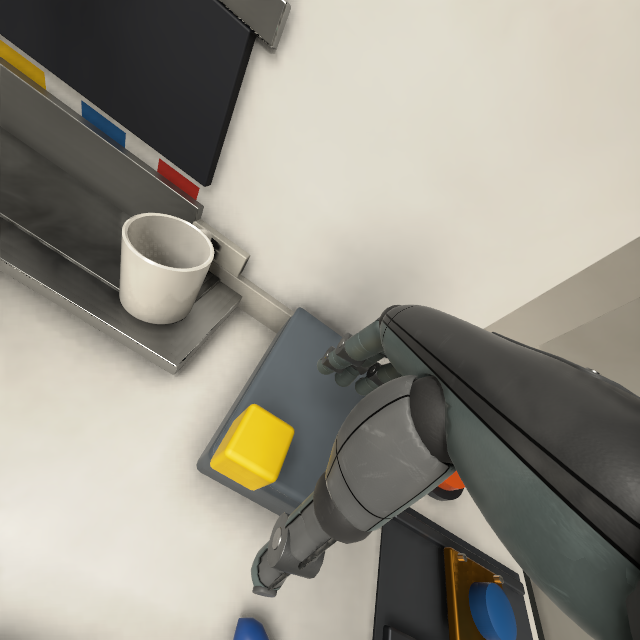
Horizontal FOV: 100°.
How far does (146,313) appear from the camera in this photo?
0.286 metres

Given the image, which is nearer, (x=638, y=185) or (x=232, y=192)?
(x=638, y=185)

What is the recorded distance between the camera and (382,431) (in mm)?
83

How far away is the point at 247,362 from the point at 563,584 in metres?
0.359

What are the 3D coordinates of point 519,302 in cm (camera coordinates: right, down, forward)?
(23.1, -2.0, 30.9)

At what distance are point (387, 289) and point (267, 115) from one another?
0.754 feet

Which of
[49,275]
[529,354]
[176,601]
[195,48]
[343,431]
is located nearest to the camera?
[529,354]

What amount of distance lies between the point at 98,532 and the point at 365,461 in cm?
26.2

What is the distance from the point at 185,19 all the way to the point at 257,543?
1.591ft

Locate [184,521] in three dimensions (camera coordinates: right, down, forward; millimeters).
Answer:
(-124, 185, 245)

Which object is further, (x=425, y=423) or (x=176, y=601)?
(x=176, y=601)

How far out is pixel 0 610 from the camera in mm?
173

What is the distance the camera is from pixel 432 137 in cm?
24.2

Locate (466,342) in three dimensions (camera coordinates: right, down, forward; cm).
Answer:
(4.6, 0.7, 8.4)

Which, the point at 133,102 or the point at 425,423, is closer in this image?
the point at 425,423

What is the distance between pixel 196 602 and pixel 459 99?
470 mm

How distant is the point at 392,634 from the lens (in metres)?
0.270

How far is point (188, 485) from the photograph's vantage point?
0.858ft

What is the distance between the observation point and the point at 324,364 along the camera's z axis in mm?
216

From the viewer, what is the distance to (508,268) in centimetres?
29.0

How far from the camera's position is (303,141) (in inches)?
10.68

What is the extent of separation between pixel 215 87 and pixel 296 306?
0.259m

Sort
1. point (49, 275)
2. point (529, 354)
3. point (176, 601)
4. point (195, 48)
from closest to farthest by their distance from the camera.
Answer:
point (529, 354), point (176, 601), point (195, 48), point (49, 275)
